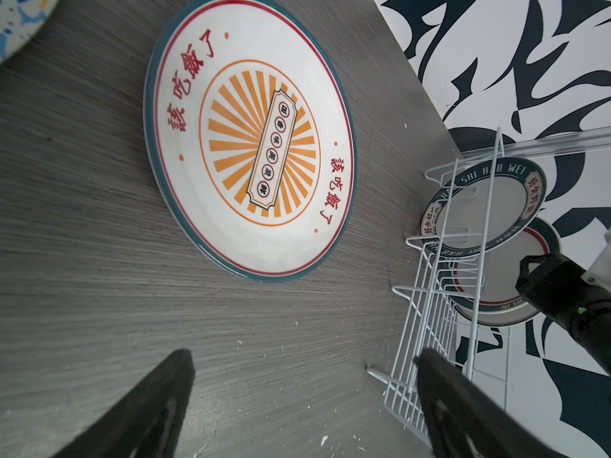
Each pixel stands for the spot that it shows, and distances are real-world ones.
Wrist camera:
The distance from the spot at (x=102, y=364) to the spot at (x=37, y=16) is 16cm.
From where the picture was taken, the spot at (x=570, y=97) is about 51cm away.
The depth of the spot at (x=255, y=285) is 21cm.
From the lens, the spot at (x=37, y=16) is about 11cm away.
